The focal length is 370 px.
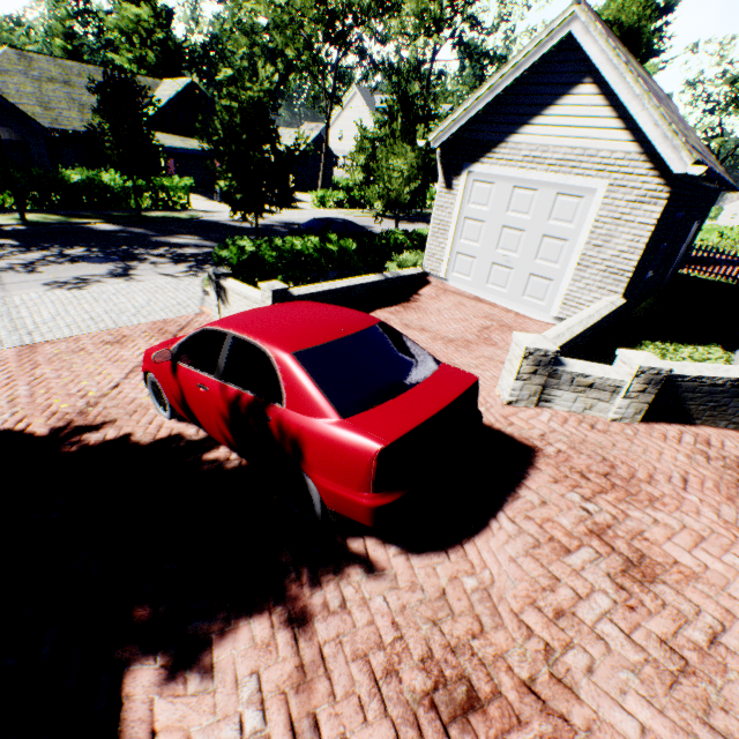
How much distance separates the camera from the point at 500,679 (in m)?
2.30

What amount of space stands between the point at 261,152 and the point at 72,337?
7937 millimetres

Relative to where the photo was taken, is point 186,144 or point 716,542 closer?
point 716,542

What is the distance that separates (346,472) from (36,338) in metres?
9.22

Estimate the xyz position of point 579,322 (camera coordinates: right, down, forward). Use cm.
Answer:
(356, -79, 627)

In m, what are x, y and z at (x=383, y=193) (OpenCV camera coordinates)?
(0.73, -8.87, 18.61)

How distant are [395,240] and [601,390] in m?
11.1

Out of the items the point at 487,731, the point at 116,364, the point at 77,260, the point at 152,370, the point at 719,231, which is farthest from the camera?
the point at 719,231

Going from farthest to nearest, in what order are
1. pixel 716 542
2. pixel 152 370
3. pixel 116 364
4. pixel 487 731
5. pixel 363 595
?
pixel 116 364 > pixel 152 370 > pixel 716 542 > pixel 363 595 > pixel 487 731

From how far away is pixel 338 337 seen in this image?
3514 mm

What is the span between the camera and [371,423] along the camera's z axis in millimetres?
2836

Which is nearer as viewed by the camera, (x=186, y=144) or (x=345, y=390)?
(x=345, y=390)

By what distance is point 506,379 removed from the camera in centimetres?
504

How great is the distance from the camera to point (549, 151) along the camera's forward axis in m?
8.17

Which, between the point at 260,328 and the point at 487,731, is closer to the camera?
the point at 487,731

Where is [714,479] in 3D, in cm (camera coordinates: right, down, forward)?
(384, 123, 411)

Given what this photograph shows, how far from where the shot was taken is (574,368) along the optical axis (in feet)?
15.5

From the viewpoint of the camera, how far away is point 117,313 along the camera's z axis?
9.74 meters

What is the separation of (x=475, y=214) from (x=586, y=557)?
8.85 meters

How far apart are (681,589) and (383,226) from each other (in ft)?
88.1

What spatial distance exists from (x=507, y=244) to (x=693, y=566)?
8.00 m

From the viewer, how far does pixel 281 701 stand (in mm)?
2246

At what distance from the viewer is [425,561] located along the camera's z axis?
304 centimetres
